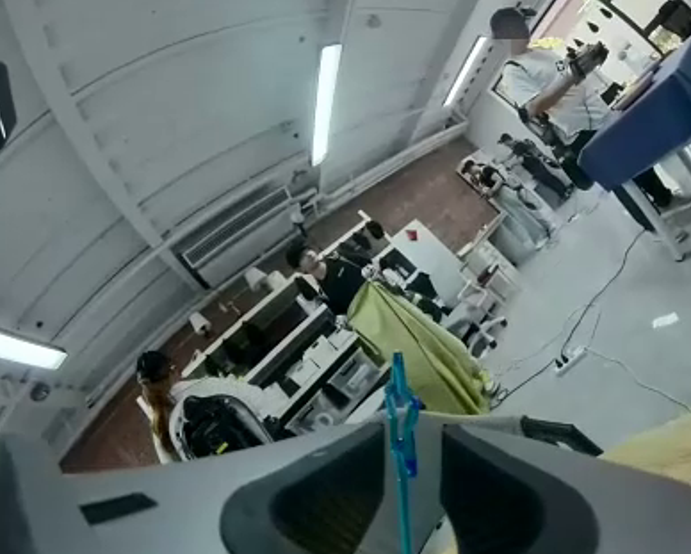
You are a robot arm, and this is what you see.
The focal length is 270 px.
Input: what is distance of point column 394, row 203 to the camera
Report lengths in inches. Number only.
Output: 171
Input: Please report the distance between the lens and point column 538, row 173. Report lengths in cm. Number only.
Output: 416
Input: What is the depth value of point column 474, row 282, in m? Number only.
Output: 2.68
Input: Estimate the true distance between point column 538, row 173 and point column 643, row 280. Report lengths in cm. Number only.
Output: 420
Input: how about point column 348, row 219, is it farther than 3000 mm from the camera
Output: yes
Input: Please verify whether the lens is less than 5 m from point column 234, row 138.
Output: yes
